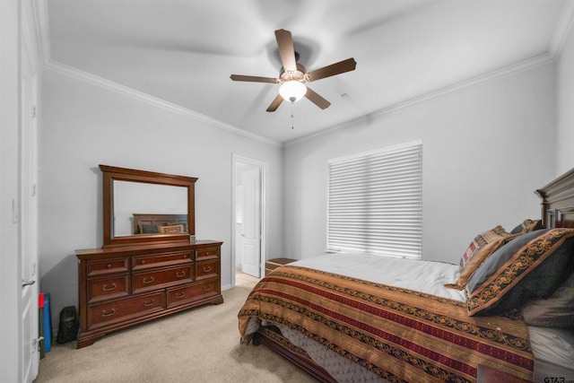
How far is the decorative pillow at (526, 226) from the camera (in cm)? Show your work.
Endpoints: (510, 231), (542, 222)
Real span ≈ 24.6 cm
Apparent span = sqrt((542 - 510)^2 + (231 - 222)^2) = 33 px
Focal length ≈ 230 px
Depth = focal length * real span / apparent span = 230 * 24.6 / 33 = 171.5 cm
